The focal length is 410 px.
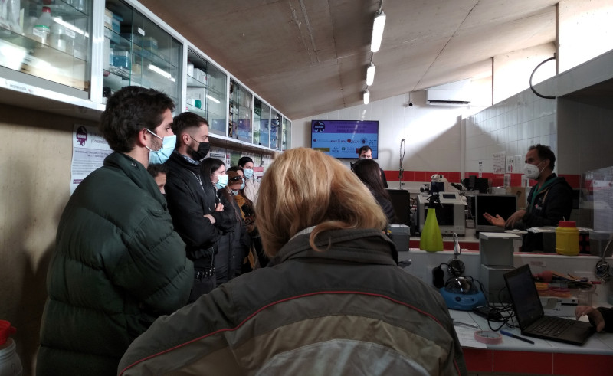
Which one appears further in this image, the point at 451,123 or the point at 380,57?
the point at 451,123

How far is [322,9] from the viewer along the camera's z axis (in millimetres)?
3404

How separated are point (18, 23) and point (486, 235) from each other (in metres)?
2.36

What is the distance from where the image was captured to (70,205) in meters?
1.32

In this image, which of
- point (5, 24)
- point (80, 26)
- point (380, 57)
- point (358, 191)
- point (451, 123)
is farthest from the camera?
point (451, 123)

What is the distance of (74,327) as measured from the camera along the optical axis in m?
1.26

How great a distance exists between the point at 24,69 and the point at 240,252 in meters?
2.22

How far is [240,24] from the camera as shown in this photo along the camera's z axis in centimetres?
318

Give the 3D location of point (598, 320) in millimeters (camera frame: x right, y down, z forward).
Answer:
(1344, 611, 1894)

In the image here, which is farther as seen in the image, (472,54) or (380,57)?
(472,54)

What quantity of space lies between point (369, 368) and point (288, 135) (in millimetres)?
7401

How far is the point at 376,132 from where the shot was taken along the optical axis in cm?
862

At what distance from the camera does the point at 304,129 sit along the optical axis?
29.0ft

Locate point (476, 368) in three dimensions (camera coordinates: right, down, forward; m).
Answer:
(0.72, 0.76, 1.73)

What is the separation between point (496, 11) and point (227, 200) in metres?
3.89

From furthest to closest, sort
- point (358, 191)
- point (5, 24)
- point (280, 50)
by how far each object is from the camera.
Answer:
point (280, 50)
point (5, 24)
point (358, 191)

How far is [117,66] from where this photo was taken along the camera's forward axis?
7.29 ft

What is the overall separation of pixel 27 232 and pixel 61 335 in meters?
0.90

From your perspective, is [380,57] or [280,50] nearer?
[280,50]

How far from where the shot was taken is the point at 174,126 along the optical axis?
248 centimetres

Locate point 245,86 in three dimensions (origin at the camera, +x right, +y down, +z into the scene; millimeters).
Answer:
(-691, -1147, 4660)

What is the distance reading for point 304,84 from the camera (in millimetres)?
5711

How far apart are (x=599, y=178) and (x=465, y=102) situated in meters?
6.19
